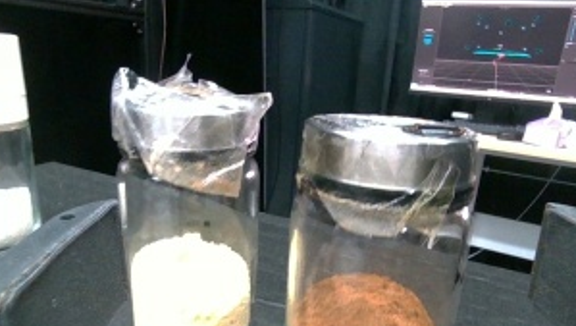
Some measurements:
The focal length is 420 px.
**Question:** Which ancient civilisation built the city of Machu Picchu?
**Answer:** The Inca civilisation

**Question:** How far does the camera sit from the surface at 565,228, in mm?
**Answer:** 81

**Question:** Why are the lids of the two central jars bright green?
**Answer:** They are not green; they are silver-coloured.

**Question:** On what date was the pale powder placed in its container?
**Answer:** The photo does not show when the pale powder was placed in its container.

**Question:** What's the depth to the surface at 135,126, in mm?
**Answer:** 148

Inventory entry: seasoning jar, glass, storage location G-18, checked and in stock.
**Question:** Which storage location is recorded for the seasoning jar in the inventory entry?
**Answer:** The recorded storage location is G-18.

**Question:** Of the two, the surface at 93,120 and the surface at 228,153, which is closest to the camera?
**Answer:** surface at 228,153

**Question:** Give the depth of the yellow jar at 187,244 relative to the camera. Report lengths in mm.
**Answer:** 156

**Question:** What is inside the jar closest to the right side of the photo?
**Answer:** A reddish-brown powder

